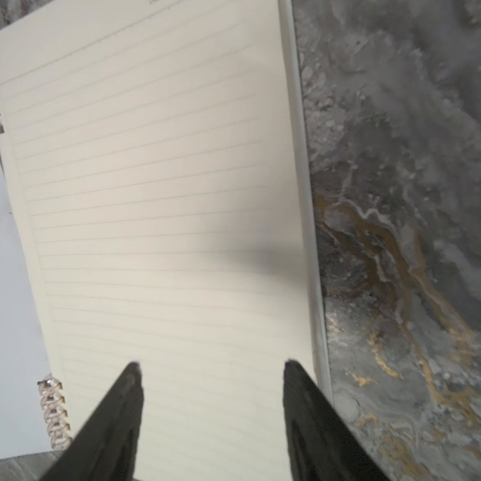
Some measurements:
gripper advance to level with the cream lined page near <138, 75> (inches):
3
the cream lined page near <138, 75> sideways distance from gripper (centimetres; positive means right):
-4
